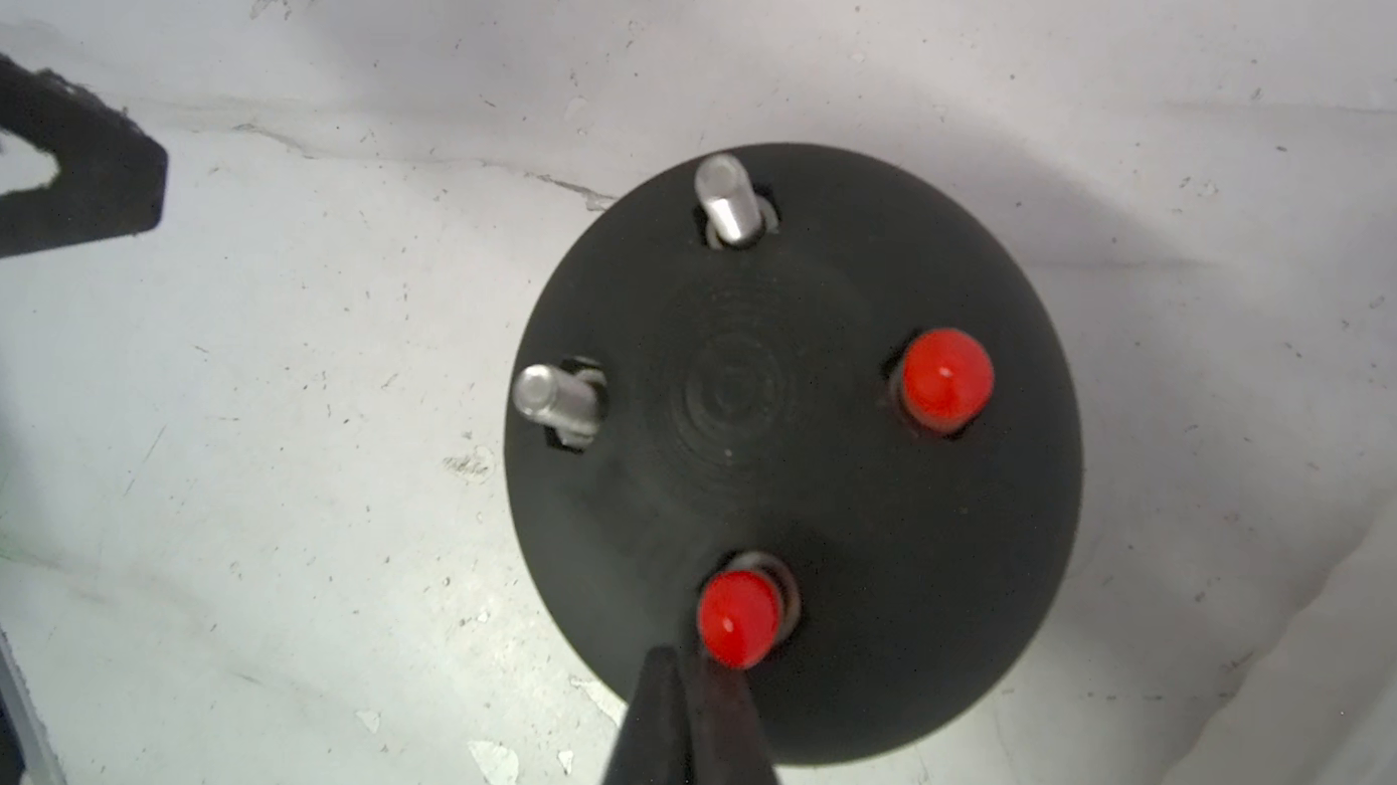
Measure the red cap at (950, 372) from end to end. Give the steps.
Actual size: about 1.2 cm
Edges: (909, 414), (978, 344)
Apparent size = sqrt((978 - 909)^2 + (414 - 344)^2) = 98 px
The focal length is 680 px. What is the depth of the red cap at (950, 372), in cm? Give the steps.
Distance from the camera = focal length * actual size / apparent size = 680 * 1.2 / 98 = 8.3 cm
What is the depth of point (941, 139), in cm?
22.6
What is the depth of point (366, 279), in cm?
26.4
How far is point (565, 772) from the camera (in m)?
0.201
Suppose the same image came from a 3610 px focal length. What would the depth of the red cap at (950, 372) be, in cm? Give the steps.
Distance from the camera = focal length * actual size / apparent size = 3610 * 1.2 / 98 = 44.2 cm
